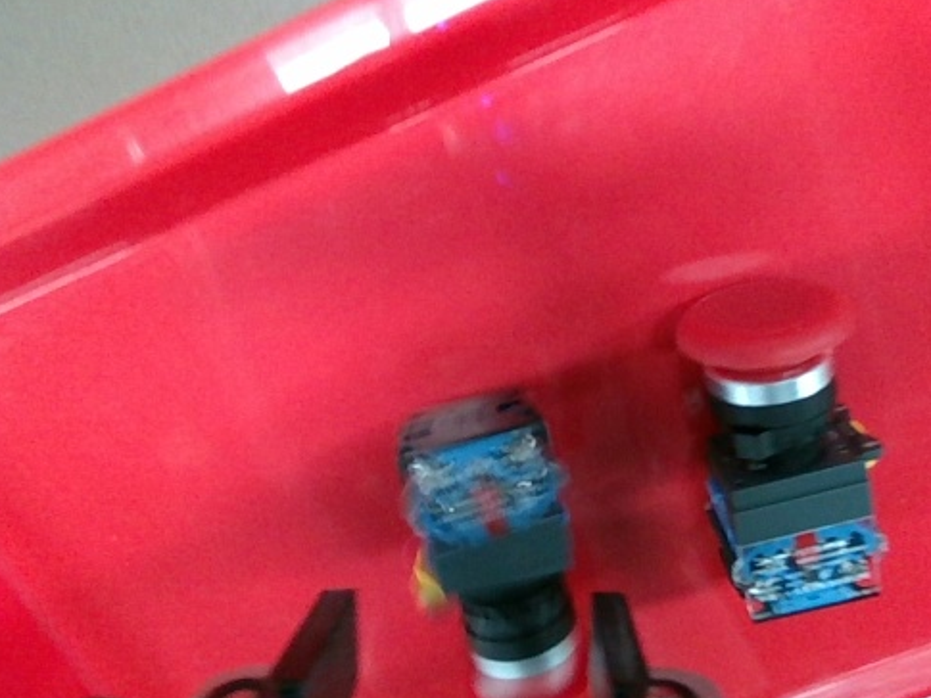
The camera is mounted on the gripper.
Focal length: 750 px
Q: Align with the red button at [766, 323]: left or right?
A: right
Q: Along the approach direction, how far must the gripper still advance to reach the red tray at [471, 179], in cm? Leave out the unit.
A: 1.8
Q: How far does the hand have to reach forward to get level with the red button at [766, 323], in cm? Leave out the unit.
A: 1.2
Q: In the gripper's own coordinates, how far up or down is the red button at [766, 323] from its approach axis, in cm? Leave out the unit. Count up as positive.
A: 6.8
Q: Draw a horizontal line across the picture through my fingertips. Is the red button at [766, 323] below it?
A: no
